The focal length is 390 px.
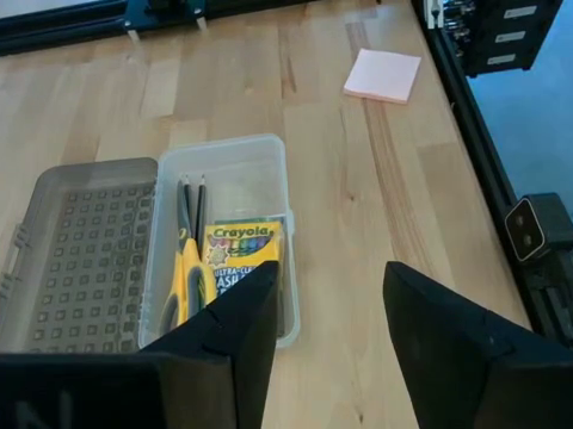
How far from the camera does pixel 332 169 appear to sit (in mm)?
418

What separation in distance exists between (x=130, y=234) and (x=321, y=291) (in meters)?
0.206

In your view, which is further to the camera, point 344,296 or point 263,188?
point 263,188

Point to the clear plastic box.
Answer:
(247, 179)

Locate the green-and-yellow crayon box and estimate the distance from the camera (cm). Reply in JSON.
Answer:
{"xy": [241, 257], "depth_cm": 33.4}

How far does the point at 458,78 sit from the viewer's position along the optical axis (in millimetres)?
451

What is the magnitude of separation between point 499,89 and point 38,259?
1634mm

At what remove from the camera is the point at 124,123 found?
508mm

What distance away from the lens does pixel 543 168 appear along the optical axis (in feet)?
4.210

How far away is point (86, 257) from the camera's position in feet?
1.298

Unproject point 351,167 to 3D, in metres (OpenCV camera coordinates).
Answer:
(0.070, -0.051, 0.415)

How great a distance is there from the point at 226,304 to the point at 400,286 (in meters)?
0.040

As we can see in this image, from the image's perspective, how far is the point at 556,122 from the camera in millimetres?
1374

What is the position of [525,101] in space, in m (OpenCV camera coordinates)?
(0.913, -0.430, 1.444)

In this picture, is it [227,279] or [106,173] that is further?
[106,173]

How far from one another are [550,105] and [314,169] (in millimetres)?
1430

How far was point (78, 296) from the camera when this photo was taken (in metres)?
0.375

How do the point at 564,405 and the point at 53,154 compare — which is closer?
the point at 564,405

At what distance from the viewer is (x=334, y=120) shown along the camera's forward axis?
45.3 centimetres

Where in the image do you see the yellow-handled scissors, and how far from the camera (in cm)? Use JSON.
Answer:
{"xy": [188, 280], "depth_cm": 32.6}
